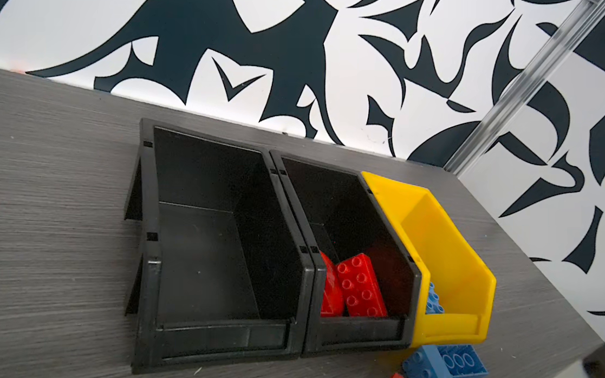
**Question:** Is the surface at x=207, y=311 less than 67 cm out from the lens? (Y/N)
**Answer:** Y

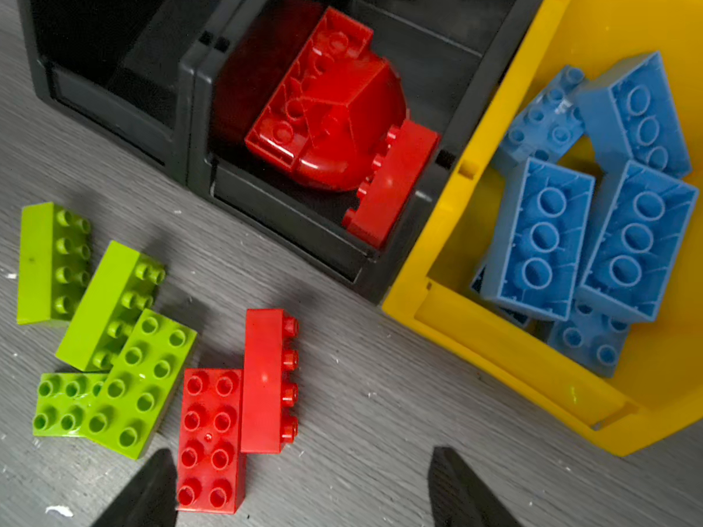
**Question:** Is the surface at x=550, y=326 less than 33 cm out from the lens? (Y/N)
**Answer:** Y

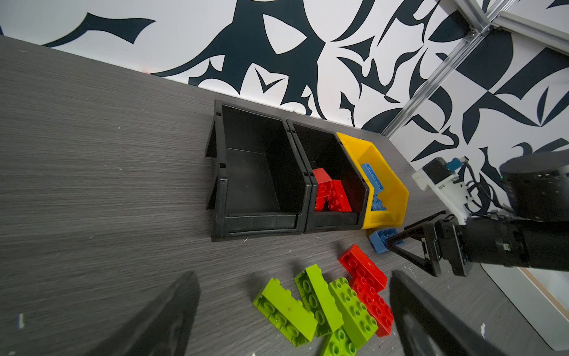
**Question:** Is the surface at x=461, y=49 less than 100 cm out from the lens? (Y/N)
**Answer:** Y

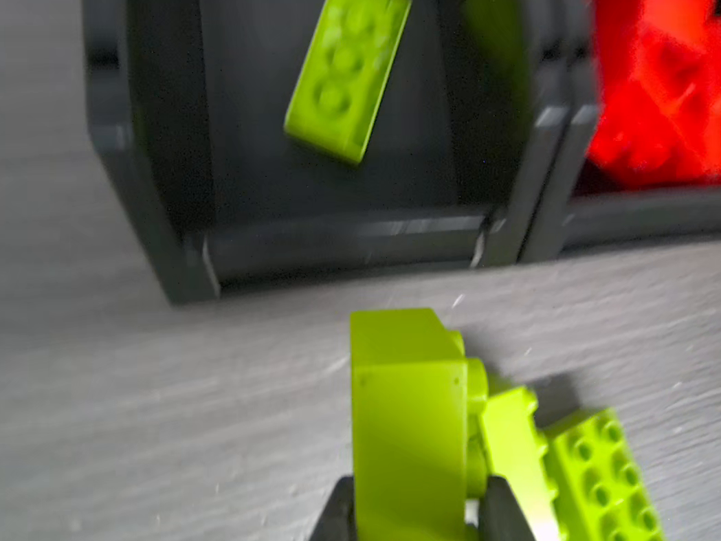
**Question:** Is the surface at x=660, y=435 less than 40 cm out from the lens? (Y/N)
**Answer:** Y

